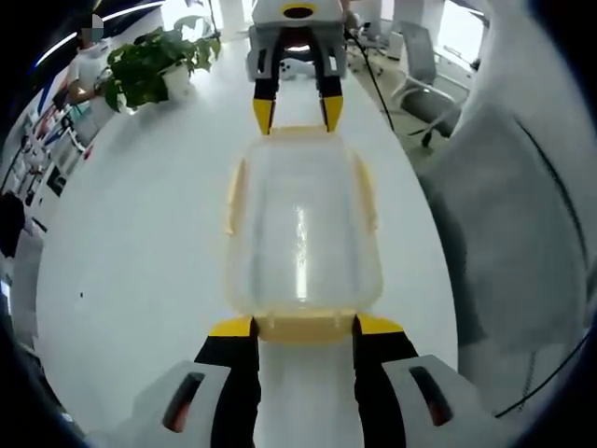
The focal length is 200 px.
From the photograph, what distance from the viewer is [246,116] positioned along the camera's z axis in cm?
33.3

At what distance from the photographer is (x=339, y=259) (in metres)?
0.192

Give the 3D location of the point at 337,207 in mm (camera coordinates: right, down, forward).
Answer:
(37, -18, 215)

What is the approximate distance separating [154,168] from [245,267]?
276 mm

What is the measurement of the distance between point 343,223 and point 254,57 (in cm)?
20.2

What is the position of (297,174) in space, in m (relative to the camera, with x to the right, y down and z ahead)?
(-0.007, -0.060, 0.232)

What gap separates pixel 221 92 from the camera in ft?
1.328

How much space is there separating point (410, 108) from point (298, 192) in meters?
1.109

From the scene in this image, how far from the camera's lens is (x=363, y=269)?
19.2 centimetres

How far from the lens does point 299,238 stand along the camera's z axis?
0.200 m

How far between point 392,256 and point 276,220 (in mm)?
133

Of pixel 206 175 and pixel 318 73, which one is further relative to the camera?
pixel 206 175

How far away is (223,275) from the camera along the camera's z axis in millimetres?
194

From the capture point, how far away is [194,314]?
0.173 metres

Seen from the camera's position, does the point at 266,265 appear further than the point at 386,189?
No

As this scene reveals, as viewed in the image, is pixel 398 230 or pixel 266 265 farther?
pixel 398 230

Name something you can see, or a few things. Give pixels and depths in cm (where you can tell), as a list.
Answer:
- white table (140, 252): 20.4 cm
- clear container (303, 238)

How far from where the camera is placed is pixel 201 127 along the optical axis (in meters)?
0.326
